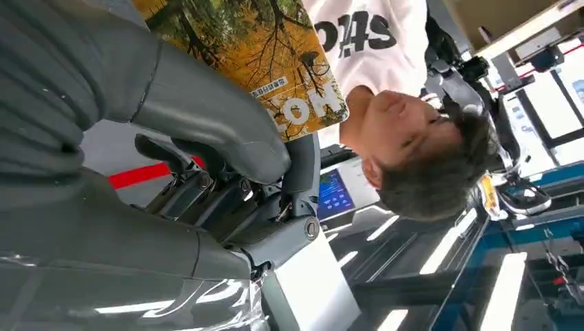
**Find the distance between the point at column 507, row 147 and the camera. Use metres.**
1.453 m

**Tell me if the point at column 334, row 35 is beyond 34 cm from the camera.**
yes

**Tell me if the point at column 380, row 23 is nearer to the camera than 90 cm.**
yes

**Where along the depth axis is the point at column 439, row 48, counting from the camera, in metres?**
1.553 m

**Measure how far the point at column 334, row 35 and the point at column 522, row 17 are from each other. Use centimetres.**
204.1 cm

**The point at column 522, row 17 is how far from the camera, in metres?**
1.869 m

